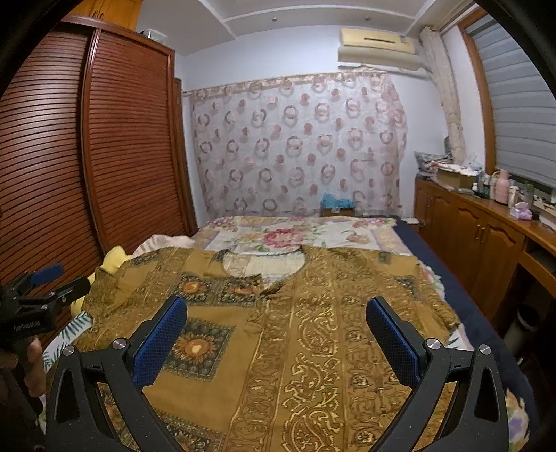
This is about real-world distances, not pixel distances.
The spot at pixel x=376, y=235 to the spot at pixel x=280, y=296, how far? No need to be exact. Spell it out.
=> One hundred three centimetres
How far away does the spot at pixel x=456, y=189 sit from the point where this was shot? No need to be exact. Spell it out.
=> One hundred twenty centimetres
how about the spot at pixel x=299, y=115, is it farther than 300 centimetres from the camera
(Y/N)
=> N
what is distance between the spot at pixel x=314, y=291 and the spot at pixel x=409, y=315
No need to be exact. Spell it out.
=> Sixteen centimetres
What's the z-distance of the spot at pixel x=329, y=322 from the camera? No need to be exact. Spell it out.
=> Twenty-eight centimetres
